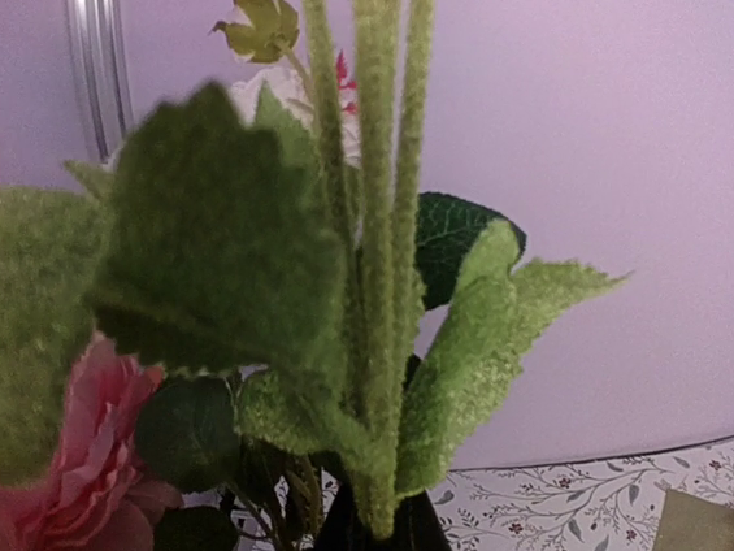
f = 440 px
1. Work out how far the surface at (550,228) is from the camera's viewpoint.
Estimated at 0.351 metres.
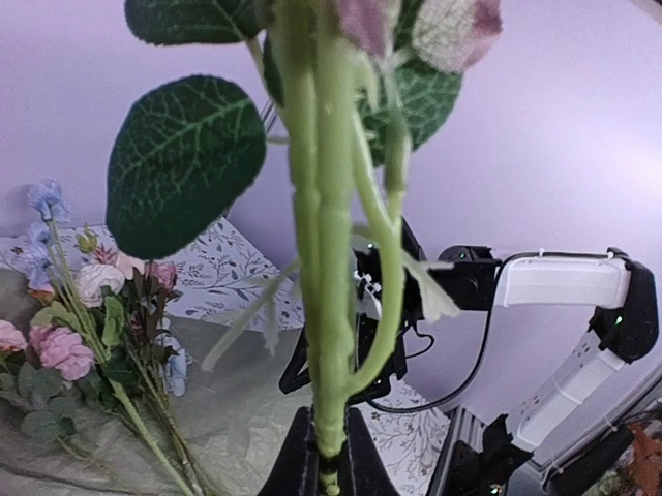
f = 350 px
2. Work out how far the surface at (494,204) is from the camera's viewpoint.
Estimated at 0.604 metres.
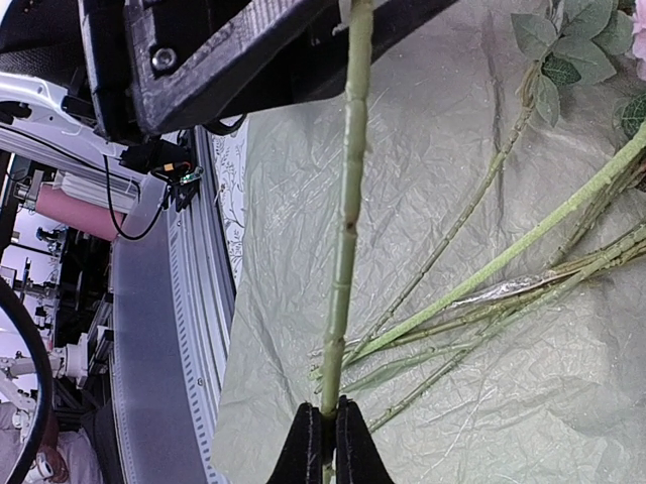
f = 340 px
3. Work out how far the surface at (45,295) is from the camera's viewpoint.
Estimated at 2.550 metres.
